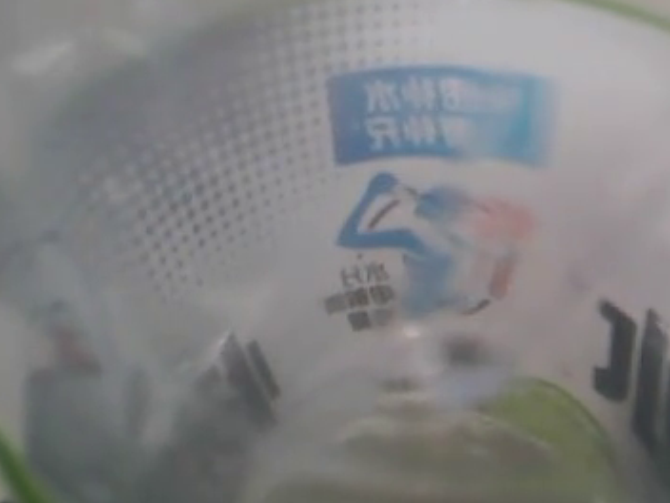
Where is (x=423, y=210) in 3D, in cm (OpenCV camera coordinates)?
(2.5, -1.1, 26.5)

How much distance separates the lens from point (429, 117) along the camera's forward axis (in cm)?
28.9

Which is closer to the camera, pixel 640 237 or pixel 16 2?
pixel 640 237

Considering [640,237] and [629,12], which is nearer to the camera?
[640,237]

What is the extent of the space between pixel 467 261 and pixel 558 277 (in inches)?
0.97

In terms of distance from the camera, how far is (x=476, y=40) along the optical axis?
30.9 centimetres

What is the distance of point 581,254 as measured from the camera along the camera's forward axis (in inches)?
9.93

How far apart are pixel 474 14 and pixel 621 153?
0.08m

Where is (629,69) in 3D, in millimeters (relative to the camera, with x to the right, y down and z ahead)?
(97, -60, 300)

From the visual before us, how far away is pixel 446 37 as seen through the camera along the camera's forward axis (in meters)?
0.31

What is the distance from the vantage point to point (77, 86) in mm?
300

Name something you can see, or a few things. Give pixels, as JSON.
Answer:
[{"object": "clear bottle", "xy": [436, 317]}]

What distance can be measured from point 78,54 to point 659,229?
0.19 m

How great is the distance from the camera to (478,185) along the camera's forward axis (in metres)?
0.27

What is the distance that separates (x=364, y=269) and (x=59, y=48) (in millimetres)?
134

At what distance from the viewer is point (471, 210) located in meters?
0.26

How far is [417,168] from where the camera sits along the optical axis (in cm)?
27.5
